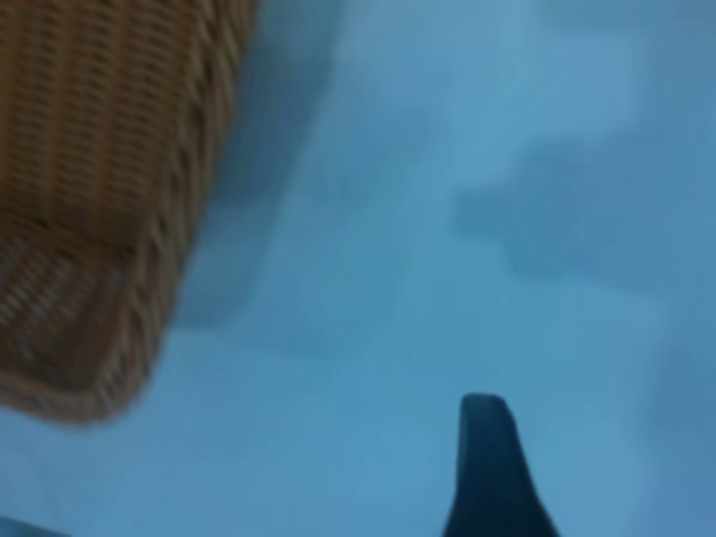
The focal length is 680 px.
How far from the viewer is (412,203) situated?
28.7 cm

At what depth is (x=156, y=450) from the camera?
351mm

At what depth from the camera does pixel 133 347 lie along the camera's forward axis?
232mm

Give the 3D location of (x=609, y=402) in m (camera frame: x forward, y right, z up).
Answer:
(0.298, 0.112, -0.056)

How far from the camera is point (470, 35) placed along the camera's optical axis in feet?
0.857

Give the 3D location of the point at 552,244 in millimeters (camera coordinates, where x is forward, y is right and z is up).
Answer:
(281, 82, 12)

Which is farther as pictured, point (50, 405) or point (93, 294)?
point (93, 294)

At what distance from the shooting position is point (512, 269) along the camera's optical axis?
11.31 inches

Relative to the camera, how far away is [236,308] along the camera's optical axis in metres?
0.318

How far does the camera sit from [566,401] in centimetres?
30.2

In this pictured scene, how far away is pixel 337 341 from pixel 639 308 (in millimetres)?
130

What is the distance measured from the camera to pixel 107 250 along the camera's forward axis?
0.984ft

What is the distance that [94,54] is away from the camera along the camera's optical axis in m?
0.273

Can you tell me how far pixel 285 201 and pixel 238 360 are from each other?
0.272ft

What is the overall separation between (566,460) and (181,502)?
195 mm

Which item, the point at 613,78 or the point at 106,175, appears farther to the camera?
the point at 106,175

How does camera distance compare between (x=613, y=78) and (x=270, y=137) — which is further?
(x=270, y=137)

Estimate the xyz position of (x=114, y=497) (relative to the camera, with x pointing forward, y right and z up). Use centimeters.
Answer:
(36.5, -12.6, -11.9)

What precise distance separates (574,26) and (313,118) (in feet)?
0.347

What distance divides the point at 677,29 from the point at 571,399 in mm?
155

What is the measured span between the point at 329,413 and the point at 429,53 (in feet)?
0.555
